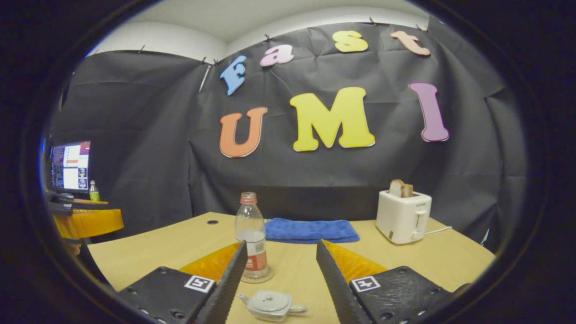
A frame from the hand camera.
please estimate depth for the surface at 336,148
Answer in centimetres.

63.9cm.

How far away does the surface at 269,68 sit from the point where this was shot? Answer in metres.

0.823m.

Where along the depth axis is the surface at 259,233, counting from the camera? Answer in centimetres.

27.4cm.

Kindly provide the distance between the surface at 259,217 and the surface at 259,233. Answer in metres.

0.036m.

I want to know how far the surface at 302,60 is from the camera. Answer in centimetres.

73.6cm.

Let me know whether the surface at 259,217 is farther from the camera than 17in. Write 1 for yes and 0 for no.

0

